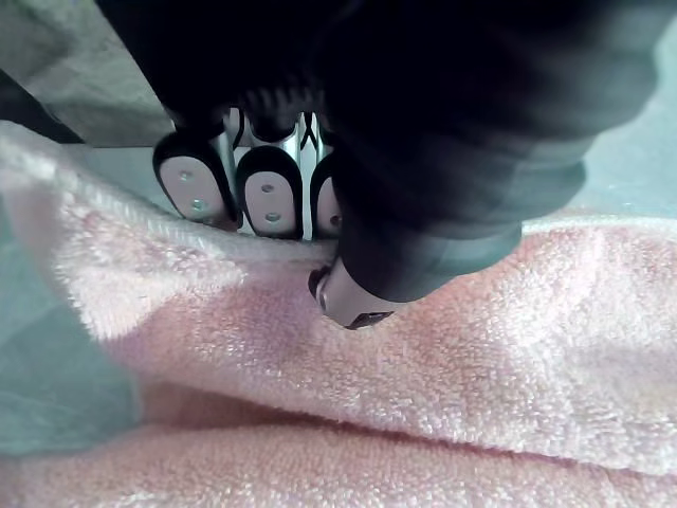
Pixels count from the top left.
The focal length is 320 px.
The camera sees the spot at pixel (25, 150) at a depth of 13 centimetres.
The straight-line distance between the spot at pixel (25, 150) and the spot at pixel (88, 134) is 5 centimetres.
The depth of the spot at pixel (289, 362) is 11 centimetres.
In camera coordinates, the spot at pixel (67, 491) has a depth of 10 centimetres.
The direct distance between the spot at pixel (39, 359) and the spot at pixel (67, 491) works out to 7 centimetres.
Comparing the spot at pixel (74, 184) and the spot at pixel (88, 134), the smaller distance from the camera belongs to the spot at pixel (74, 184).
The image puts the spot at pixel (39, 359) at a depth of 14 centimetres.
The distance from the camera to the spot at pixel (252, 171) is 10 centimetres.
